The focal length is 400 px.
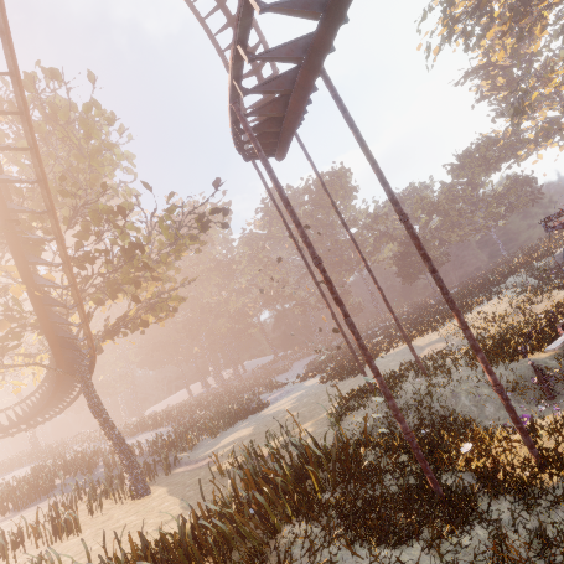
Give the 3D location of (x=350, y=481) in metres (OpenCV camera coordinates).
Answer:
(1.52, 4.48, 8.59)

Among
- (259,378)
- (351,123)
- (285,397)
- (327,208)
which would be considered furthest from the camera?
(327,208)

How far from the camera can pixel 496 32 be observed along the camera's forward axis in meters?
59.7

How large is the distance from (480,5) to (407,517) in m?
37.8

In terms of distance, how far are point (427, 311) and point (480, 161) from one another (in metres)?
36.8

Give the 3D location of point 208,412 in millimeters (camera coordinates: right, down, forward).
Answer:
(-7679, 13747, 40609)

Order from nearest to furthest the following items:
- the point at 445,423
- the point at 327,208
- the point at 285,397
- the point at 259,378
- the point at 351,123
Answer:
the point at 351,123, the point at 445,423, the point at 285,397, the point at 259,378, the point at 327,208

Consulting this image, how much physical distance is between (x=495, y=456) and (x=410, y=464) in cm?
186

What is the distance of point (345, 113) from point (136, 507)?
1582cm

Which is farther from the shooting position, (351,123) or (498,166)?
(498,166)

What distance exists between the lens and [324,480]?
8362 millimetres

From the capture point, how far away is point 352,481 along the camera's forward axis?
28.3 ft

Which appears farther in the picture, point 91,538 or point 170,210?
point 170,210

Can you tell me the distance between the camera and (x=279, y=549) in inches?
262

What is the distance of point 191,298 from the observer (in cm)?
5750

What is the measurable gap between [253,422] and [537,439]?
1927 cm

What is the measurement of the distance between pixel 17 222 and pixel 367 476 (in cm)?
1170

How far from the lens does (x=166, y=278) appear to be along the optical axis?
21.9 metres

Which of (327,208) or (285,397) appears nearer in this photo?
(285,397)

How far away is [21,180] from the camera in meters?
11.7

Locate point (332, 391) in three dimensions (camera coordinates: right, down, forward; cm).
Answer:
(287, 627, 2219)

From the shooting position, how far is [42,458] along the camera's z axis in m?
40.2

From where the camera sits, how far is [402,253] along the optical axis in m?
52.8
